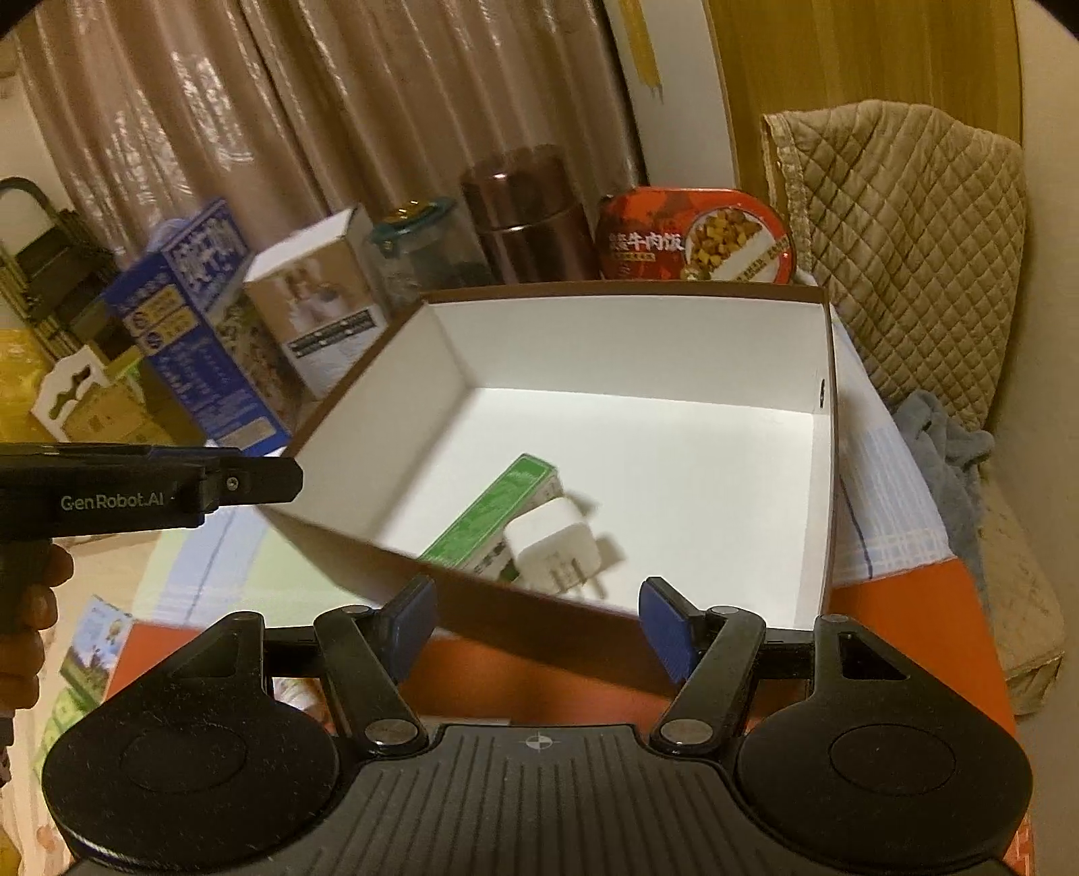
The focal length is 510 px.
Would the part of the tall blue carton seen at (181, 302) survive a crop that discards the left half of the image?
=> No
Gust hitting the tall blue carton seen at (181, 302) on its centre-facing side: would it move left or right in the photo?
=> Left
